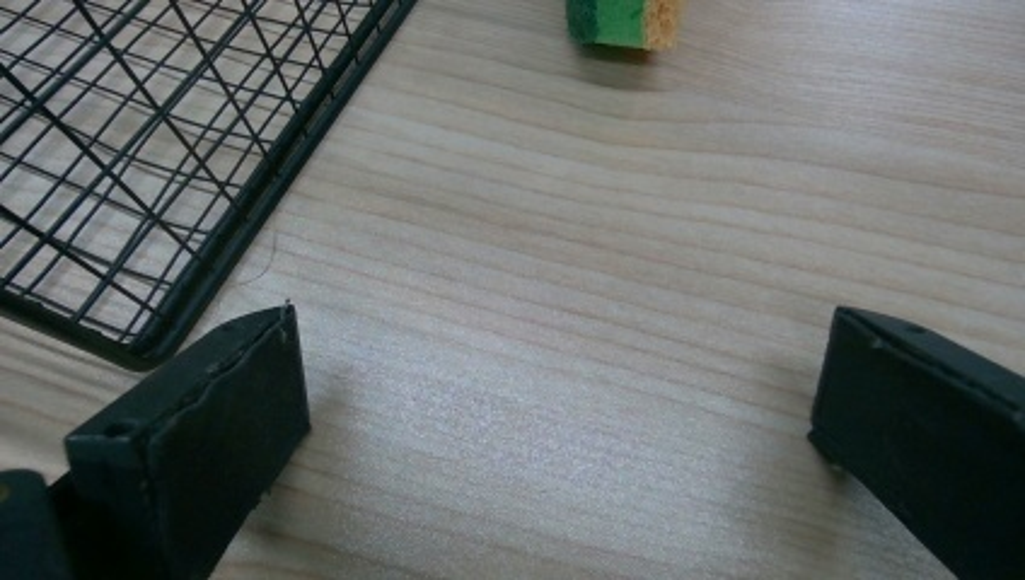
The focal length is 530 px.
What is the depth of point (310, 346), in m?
0.102
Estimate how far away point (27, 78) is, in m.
0.135
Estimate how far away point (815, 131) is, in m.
0.125
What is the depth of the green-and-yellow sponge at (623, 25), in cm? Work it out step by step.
Physical span: about 2.5 cm
Edges: (569, 25), (678, 25)
Span in pixels = 678 - 569 = 109 px
Depth = focal length * physical span / span in pixels = 530 * 2.5 / 109 = 12.2 cm
